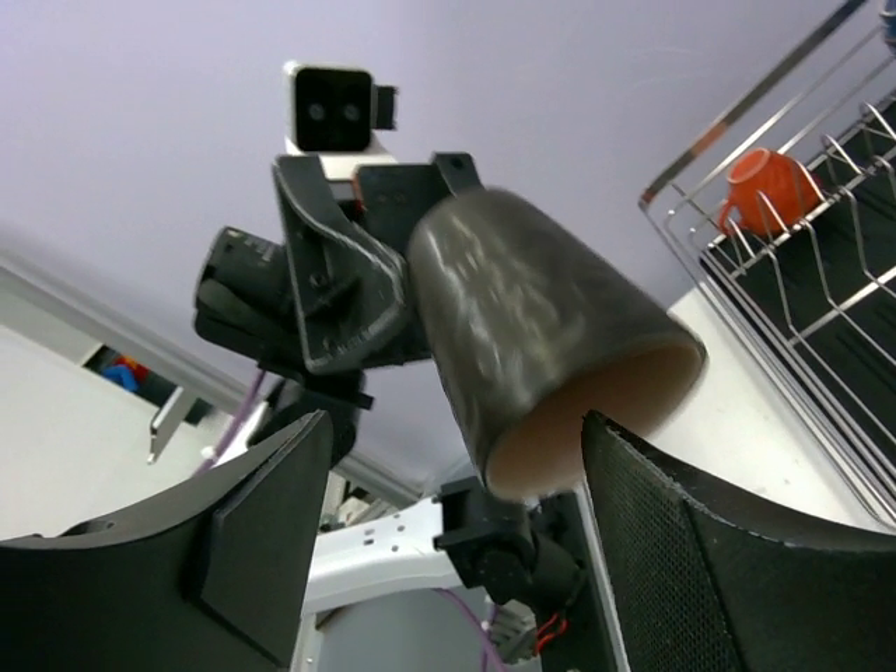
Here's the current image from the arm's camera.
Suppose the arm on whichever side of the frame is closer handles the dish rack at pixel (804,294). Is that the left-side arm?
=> no
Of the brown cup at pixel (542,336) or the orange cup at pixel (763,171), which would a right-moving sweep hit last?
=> the orange cup
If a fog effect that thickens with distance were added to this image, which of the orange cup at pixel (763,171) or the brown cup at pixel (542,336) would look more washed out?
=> the orange cup
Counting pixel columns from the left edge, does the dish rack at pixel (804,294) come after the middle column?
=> yes
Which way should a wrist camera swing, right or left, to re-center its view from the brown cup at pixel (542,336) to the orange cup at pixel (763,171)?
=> right
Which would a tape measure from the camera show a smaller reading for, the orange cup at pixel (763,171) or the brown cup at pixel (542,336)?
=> the brown cup
